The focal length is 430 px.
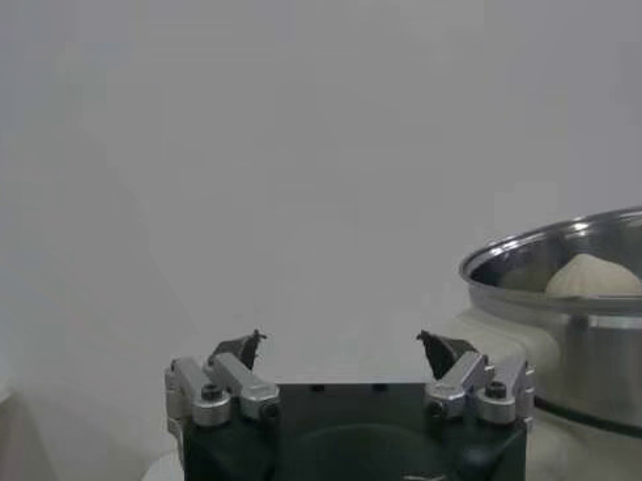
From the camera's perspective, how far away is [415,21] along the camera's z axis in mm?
596

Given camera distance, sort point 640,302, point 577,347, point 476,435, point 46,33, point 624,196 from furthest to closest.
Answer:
1. point 624,196
2. point 46,33
3. point 577,347
4. point 640,302
5. point 476,435

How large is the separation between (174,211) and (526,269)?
0.456 m

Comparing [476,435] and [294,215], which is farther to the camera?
[294,215]

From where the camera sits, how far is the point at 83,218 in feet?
1.968

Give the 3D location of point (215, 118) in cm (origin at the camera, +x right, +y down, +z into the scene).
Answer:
(-14.7, -16.9, 59.7)

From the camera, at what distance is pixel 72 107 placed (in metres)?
0.580

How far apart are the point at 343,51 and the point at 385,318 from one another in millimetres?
389

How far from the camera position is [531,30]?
0.606 meters

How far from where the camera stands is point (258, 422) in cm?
14.8

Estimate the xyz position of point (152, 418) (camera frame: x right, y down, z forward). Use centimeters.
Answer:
(-25.5, 27.0, 64.5)

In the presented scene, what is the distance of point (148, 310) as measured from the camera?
62.4 centimetres

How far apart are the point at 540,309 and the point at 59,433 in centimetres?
69.6

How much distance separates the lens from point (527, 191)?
0.640m

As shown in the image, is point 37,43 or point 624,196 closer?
point 37,43

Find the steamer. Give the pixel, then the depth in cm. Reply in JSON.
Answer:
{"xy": [630, 340], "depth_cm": 20.8}

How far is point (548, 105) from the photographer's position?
0.624 metres

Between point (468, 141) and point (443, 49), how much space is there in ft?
0.440
